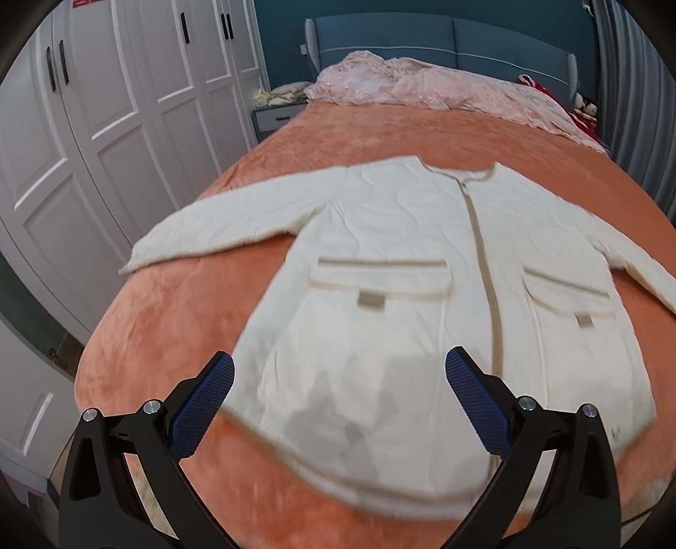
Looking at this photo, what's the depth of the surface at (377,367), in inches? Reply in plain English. Its depth is about 8.7 in.
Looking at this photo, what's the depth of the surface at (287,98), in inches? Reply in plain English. Its depth is about 57.6 in.
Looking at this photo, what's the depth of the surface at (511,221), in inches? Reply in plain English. Its depth is about 13.7 in.
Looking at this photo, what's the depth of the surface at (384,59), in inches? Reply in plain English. Its depth is about 46.9 in.
